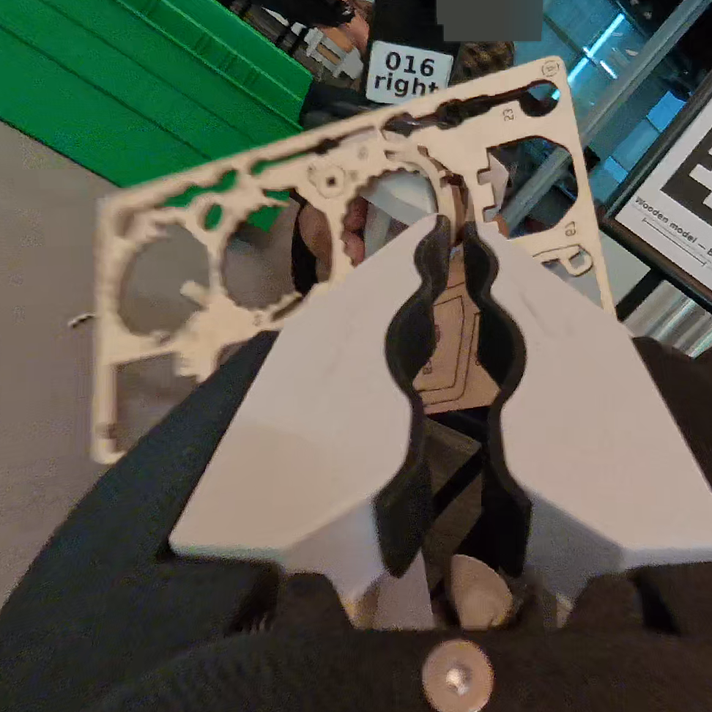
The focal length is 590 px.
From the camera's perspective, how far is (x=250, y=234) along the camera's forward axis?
1.502ft

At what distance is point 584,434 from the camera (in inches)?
2.97

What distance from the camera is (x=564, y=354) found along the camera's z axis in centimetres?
8.7

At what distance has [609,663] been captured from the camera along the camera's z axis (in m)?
0.052

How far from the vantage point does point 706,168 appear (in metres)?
0.683

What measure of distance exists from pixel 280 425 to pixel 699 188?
79.6cm

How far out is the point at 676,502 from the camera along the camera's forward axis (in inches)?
2.61

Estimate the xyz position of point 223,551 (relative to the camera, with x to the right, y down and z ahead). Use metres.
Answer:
(-0.013, 0.020, 0.071)

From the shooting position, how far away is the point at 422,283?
105 mm

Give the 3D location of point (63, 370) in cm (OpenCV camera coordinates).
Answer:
(-11.3, 0.2, 26.6)

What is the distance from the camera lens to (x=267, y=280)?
42.3 cm

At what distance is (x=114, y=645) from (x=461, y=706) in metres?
0.033

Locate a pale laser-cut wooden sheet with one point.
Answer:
(190, 258)
